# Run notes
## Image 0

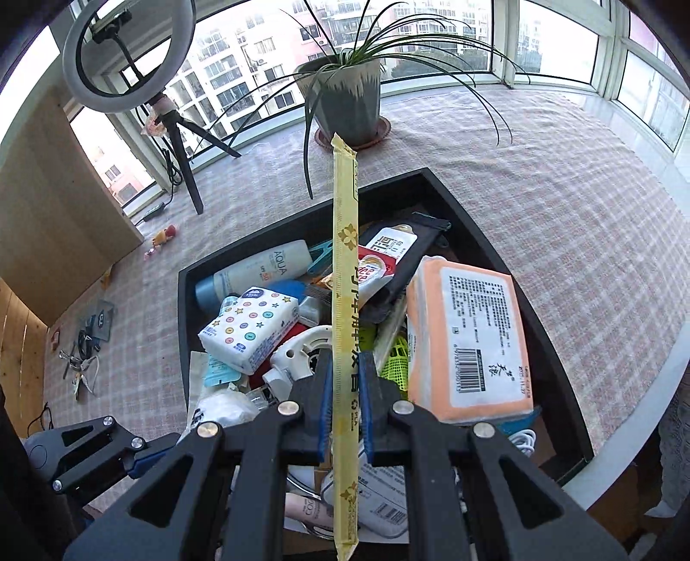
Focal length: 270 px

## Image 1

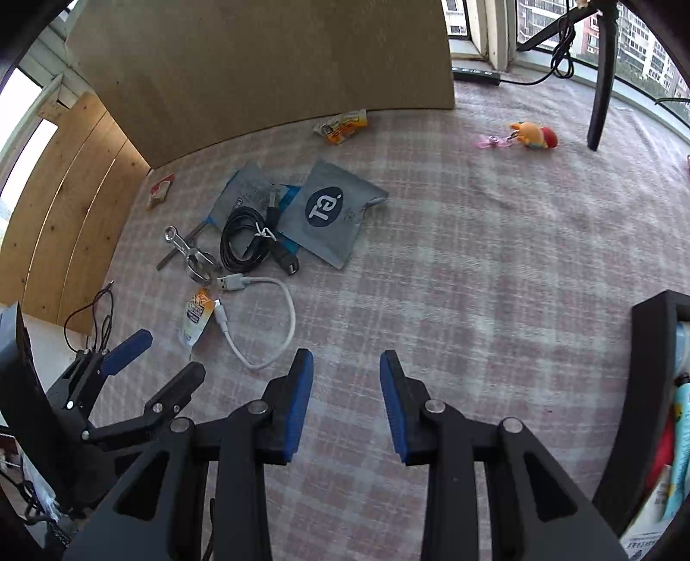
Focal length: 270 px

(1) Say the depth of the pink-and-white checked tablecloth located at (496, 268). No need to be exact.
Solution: 16 cm
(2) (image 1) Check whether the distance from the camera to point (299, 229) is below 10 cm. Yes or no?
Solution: no
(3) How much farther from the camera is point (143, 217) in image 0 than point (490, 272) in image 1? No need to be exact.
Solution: 27 cm
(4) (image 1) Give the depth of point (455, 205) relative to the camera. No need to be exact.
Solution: 18 cm
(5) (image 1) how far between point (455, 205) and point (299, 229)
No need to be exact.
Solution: 12 cm
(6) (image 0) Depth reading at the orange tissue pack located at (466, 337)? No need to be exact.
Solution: 15 cm
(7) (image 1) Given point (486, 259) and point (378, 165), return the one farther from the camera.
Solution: point (378, 165)
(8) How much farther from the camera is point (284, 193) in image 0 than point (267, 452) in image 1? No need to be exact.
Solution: 30 cm
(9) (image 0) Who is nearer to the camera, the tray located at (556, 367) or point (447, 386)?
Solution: point (447, 386)
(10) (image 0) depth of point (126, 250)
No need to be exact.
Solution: 39 cm
